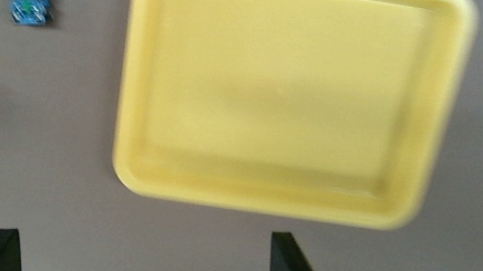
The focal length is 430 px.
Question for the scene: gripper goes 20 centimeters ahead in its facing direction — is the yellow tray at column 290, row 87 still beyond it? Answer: Yes
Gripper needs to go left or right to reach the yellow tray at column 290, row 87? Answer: Right
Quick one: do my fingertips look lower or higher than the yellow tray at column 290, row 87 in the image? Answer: Lower
